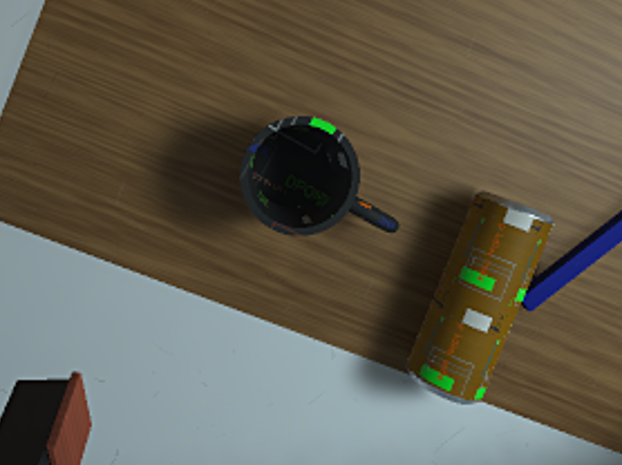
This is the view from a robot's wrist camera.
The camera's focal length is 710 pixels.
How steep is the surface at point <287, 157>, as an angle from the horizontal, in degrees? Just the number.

0

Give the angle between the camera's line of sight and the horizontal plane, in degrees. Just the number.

77

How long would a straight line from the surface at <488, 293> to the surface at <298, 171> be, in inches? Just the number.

5.7

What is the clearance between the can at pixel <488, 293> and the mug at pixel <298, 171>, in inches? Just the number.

1.8

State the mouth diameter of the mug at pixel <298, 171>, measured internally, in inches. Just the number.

2.4

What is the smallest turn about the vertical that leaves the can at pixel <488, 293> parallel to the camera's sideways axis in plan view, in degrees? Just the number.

68

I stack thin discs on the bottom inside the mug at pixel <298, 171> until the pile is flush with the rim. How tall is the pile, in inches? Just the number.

2.2

